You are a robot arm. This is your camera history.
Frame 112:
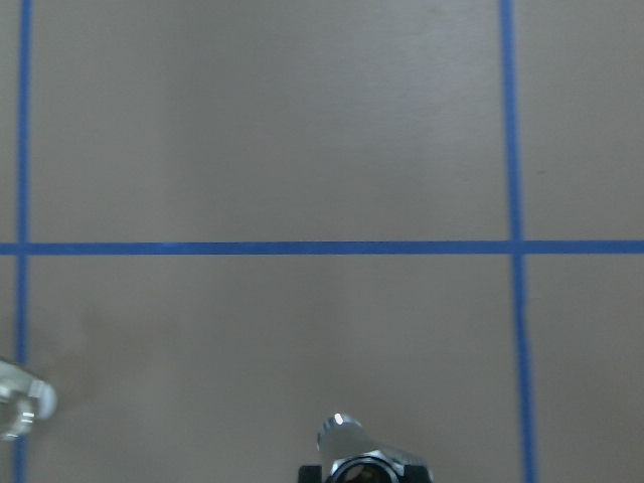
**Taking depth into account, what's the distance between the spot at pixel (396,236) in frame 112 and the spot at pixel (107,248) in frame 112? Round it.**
Approximately 23 cm.

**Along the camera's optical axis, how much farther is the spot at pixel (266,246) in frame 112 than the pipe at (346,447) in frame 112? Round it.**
About 19 cm.

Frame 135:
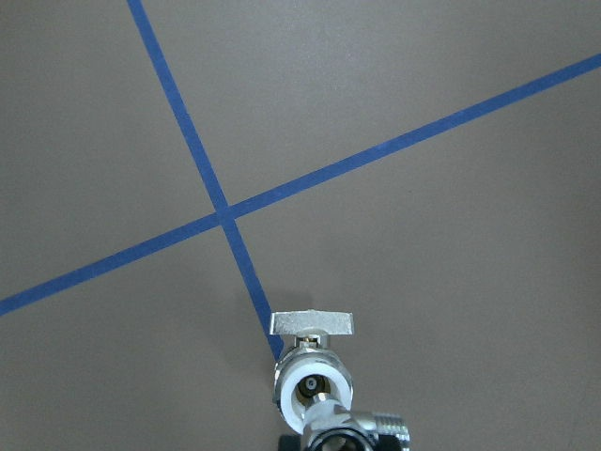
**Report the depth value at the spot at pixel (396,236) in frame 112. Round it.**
Estimated at 36 cm.

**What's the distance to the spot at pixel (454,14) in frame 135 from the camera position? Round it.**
About 34 cm.

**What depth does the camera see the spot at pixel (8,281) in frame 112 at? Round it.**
That's 38 cm.

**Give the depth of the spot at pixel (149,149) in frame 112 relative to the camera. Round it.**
Looks like 38 cm.

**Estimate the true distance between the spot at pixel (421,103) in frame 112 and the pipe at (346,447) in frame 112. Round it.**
approx 27 cm

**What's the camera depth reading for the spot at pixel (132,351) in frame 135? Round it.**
I'd estimate 30 cm.

